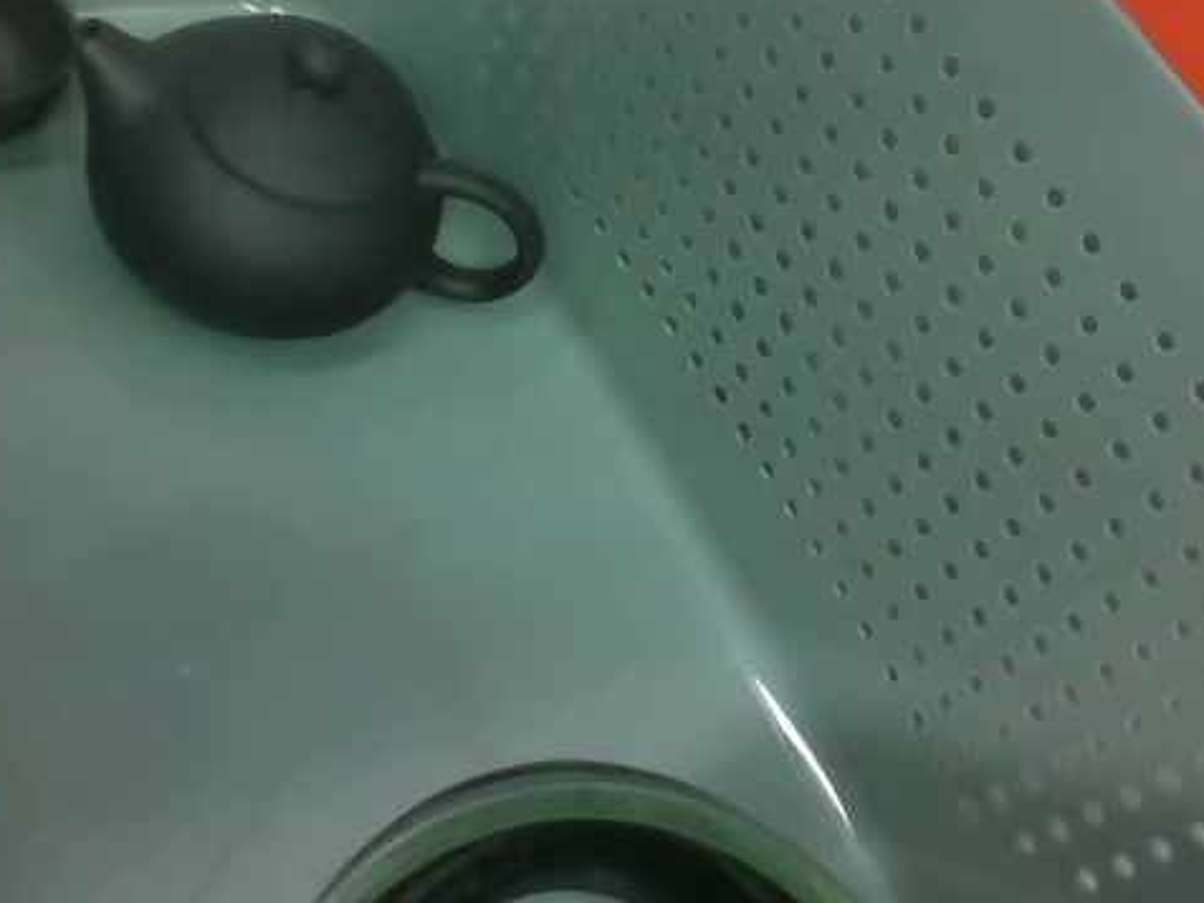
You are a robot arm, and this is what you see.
In the real world, how wide is the black teapot at (279, 208) in cm? Round it. Leave out the unit.
9
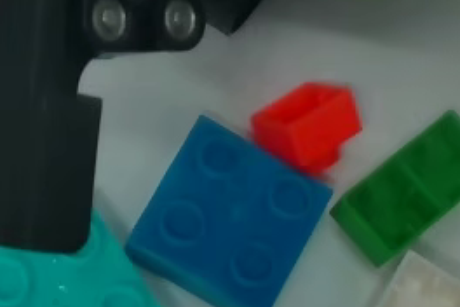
In the real world, how wide is the blue block at (230, 220) in cm? Round it. Leave out the unit.
3
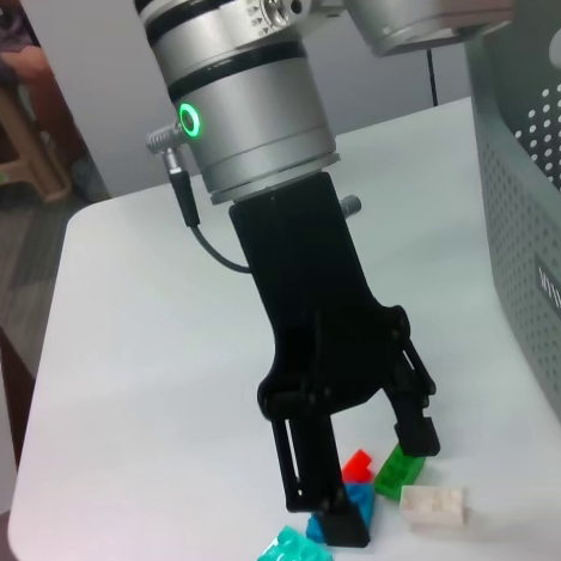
In the real world, how wide is the white block at (432, 506) in cm? Round it. Leave out the unit.
2
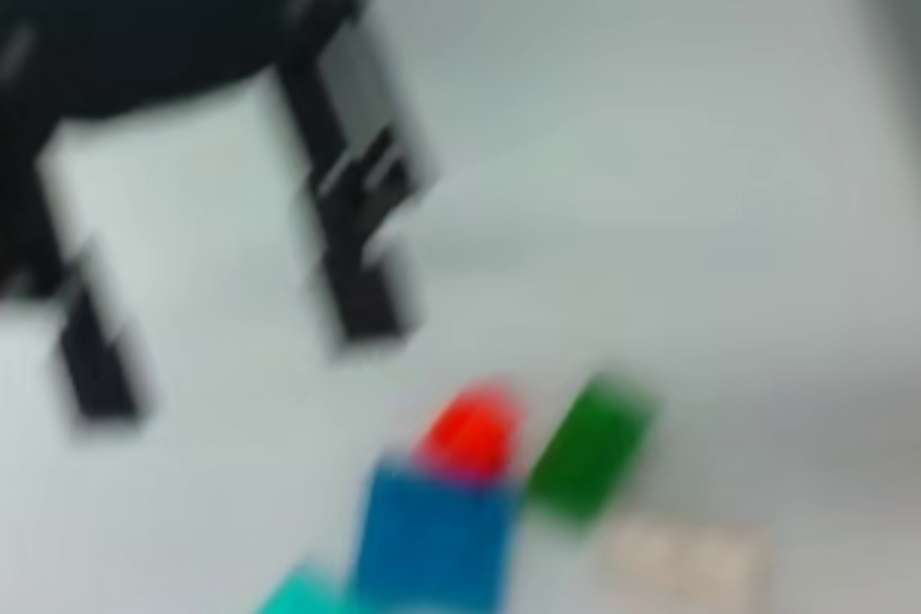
In the real world, how wide is the small red block at (469, 433) in cm? Round it. Leave out the unit.
2
